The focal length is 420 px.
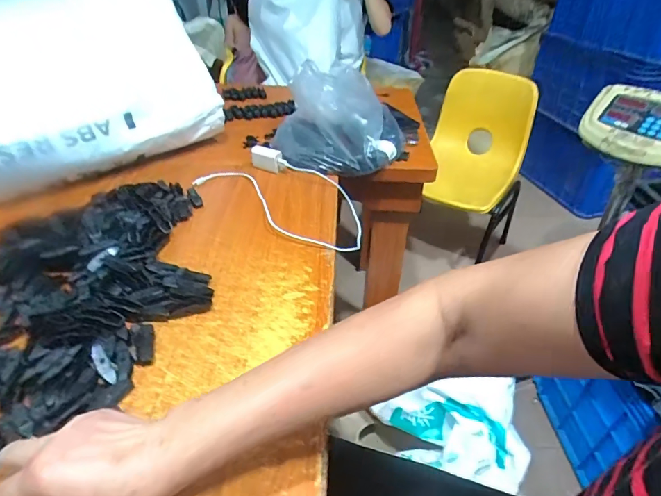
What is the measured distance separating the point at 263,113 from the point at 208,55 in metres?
0.62

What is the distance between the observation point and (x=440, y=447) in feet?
2.77

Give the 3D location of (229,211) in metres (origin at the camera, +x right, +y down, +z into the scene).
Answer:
(-0.168, -0.060, 0.702)

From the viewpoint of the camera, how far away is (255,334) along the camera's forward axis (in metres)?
0.50

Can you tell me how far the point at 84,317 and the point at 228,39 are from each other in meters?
1.83

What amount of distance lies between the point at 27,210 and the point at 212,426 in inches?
24.29

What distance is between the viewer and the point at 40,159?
682 mm

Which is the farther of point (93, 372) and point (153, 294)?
point (153, 294)

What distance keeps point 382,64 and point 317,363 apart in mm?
2405

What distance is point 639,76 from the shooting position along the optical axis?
1661 mm

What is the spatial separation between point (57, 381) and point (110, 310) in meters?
0.09

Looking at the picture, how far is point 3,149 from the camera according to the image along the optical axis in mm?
648

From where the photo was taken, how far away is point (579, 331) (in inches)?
9.23

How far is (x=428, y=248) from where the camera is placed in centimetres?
158.5

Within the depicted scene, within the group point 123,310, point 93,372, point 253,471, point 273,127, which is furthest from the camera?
point 273,127

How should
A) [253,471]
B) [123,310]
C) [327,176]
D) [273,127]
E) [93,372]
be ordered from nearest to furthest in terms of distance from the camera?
[253,471]
[93,372]
[123,310]
[327,176]
[273,127]

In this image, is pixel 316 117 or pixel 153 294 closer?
pixel 153 294

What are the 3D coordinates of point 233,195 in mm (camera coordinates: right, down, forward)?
(-169, -91, 737)

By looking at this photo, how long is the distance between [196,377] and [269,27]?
131.2 centimetres

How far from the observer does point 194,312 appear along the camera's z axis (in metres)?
0.52

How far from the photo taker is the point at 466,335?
0.30m

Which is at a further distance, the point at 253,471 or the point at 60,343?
the point at 60,343

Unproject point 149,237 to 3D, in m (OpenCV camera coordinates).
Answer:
(-0.266, -0.015, 0.622)
